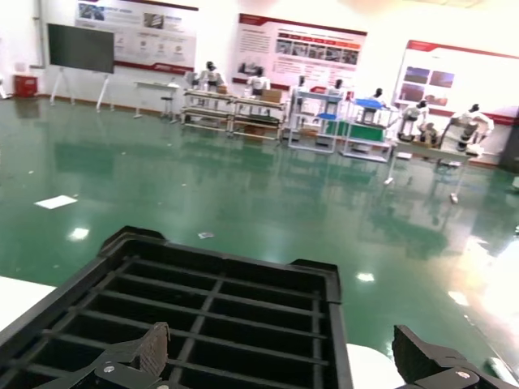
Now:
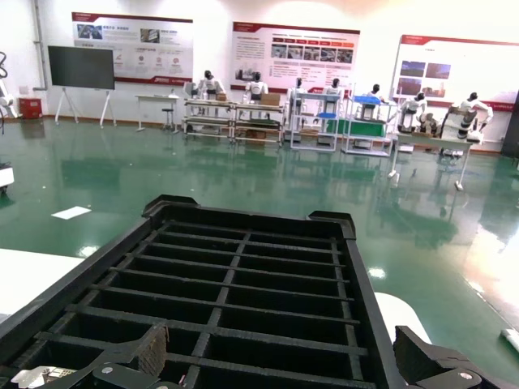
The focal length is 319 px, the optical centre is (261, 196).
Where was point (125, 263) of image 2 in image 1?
[67, 322]
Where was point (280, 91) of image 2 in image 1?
[282, 88]
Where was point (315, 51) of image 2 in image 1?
[320, 49]
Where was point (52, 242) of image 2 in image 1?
[33, 233]
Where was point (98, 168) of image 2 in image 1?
[89, 156]
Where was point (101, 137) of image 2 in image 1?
[97, 121]
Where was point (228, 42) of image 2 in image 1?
[232, 34]
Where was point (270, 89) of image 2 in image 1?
[272, 85]
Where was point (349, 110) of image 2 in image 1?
[350, 113]
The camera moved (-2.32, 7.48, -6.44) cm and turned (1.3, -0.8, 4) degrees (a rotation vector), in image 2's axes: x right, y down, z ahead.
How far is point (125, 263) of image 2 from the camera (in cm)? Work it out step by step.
Match in image 1: (67, 322)
Lens distortion: small
With the camera's turn undone = (67, 322) rotated by (-1.3, 0.8, -4) degrees = (81, 343)
Disparity in y = 343 - 263 = 80 px
Pixels from centre = 343 - 196 = 147 px
Depth = (focal length * move down - pixels from centre * move ahead) / disparity = (319 * 7.48 - 147 * (-6.44)) / 80 = (2386.12 - (-946.68)) / 80 = 3332.8 / 80 = 41.7 cm
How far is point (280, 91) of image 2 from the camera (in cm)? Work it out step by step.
Match in image 1: (282, 88)
Lens distortion: small
With the camera's turn undone = (282, 88) rotated by (-1.3, 0.8, -4) degrees = (279, 95)
Disparity in y = 95 - 91 = 4 px, too small to triangulate
Depth by eye ≈ 604.0 cm
